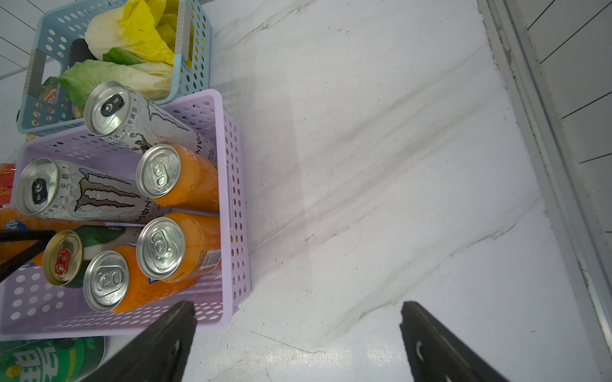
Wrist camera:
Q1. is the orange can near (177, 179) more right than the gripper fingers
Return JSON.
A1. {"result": false}

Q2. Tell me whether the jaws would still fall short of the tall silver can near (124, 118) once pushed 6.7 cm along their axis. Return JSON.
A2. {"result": true}

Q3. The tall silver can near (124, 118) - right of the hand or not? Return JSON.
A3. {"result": false}

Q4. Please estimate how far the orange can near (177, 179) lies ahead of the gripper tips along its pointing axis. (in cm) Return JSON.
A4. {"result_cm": 13.1}

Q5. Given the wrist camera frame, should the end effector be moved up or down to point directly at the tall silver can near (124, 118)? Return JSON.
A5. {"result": "up"}

